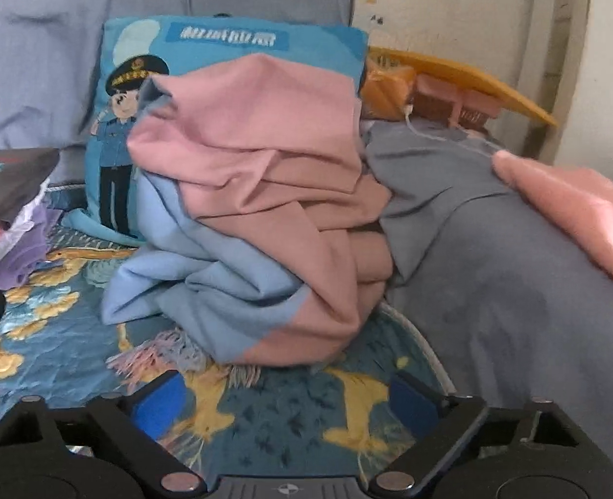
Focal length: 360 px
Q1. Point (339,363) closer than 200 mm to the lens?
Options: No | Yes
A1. No

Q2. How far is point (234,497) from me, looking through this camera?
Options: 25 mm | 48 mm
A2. 48 mm

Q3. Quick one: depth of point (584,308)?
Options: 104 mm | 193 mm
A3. 193 mm

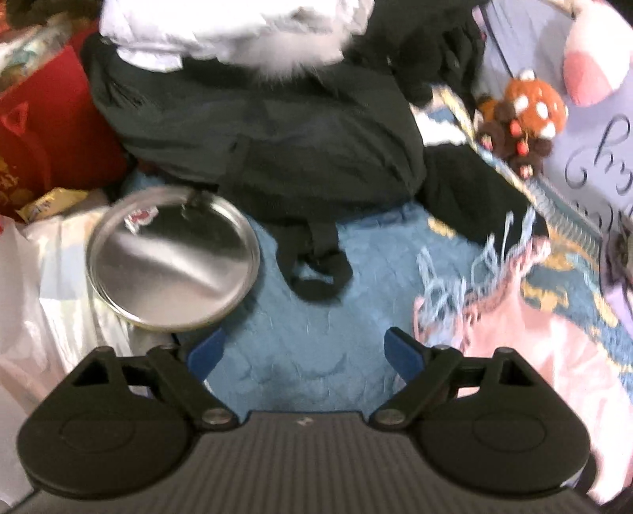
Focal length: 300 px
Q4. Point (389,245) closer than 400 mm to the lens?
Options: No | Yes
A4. Yes

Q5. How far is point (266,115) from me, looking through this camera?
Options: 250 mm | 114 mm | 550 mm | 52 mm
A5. 250 mm

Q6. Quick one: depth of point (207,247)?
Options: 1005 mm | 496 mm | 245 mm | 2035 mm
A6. 245 mm

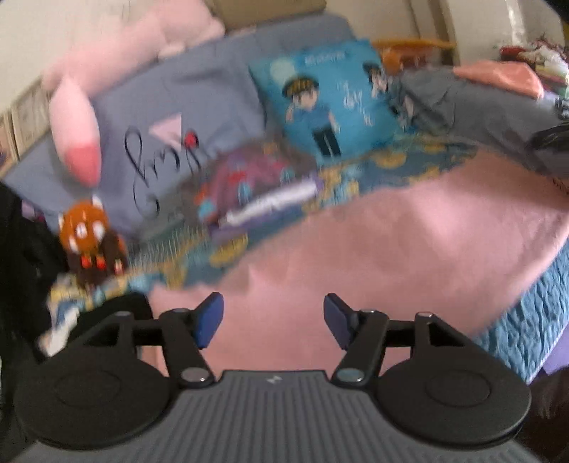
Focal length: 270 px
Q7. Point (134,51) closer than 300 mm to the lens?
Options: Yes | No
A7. No

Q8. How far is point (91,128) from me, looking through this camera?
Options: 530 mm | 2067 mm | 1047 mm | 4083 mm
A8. 530 mm

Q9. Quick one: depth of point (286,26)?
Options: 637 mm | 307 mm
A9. 637 mm

